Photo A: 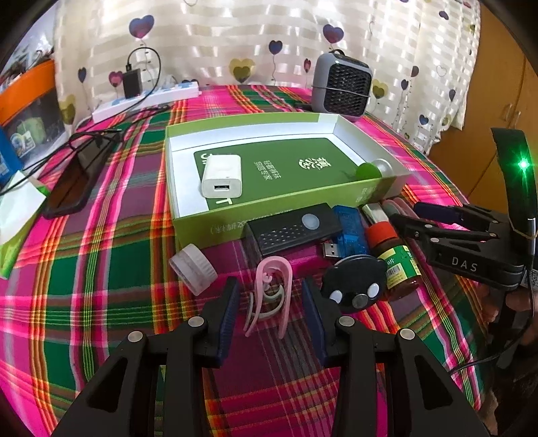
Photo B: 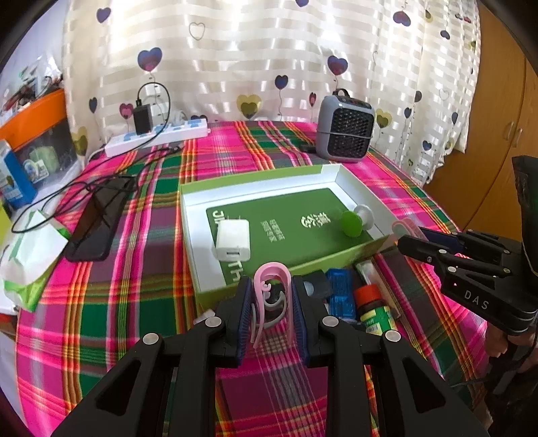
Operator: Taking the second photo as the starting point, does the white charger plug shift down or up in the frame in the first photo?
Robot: Up
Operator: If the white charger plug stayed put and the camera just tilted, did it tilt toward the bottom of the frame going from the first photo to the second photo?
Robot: No
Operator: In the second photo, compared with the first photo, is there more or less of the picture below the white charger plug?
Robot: Less
